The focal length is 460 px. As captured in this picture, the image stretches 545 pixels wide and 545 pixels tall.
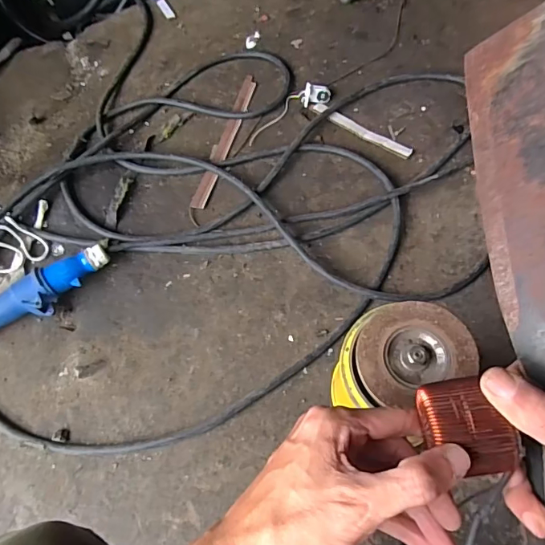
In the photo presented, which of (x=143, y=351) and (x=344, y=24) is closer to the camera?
(x=143, y=351)

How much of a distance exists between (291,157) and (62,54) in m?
0.550

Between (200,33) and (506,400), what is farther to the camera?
(200,33)

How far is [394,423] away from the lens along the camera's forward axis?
10.30 inches

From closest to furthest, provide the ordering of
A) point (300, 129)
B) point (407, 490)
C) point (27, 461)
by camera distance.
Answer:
point (407, 490) → point (27, 461) → point (300, 129)

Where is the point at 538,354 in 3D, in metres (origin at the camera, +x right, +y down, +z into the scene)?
(0.161, 0.050, 0.273)

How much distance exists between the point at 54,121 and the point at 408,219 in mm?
663

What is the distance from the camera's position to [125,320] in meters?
0.682

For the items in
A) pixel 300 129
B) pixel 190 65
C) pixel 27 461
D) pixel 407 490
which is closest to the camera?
pixel 407 490

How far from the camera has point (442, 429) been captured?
0.748 feet

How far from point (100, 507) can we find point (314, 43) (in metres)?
0.853

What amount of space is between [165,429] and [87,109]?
615 millimetres

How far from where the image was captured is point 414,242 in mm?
692

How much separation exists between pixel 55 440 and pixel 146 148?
49.3cm

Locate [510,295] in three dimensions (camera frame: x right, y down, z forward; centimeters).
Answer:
(15.5, 1.5, 29.6)

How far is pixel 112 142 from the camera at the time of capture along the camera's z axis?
81.7cm

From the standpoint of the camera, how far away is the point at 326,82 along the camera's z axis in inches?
33.40

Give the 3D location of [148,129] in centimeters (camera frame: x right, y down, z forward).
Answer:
(-22.3, -25.5, 83.1)

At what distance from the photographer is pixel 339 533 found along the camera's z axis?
21.0 centimetres

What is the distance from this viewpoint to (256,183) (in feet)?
2.490

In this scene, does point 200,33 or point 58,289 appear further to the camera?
point 200,33

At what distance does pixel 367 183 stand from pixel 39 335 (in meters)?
0.560

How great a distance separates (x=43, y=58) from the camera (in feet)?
3.093
